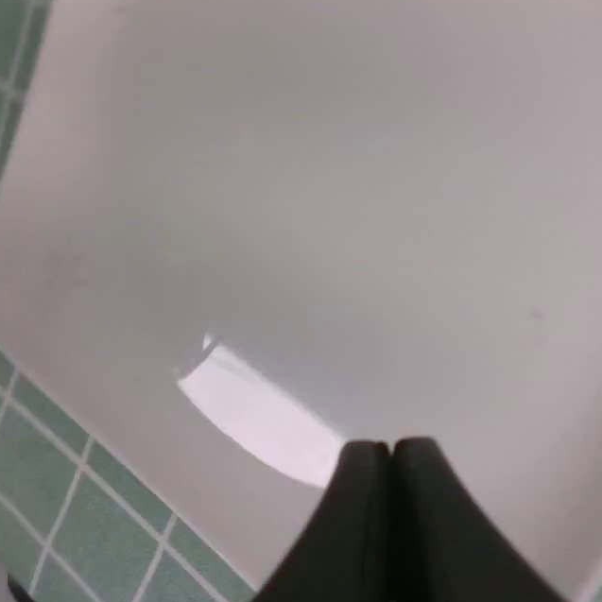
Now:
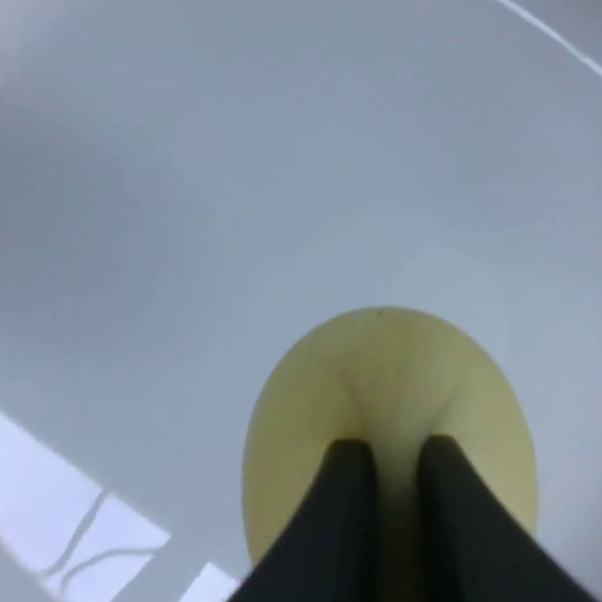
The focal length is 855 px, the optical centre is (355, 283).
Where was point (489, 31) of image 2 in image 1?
out of view
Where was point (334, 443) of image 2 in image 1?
on the gripper
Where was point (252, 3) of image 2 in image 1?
out of view
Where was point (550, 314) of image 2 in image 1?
out of view
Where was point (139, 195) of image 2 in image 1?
[288, 102]
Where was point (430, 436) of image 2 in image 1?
on the gripper
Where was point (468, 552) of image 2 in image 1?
on the gripper
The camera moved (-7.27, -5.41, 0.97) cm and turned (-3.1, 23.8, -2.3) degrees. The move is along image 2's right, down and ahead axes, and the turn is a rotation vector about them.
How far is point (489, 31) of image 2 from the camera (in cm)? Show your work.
Same point in image 1: out of view, so can't triangulate
Depth by eye ≈ 22.3 cm
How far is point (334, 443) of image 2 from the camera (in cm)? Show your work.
Same point in image 1: it moves with the camera, so can't triangulate
Depth by eye ≈ 11.4 cm
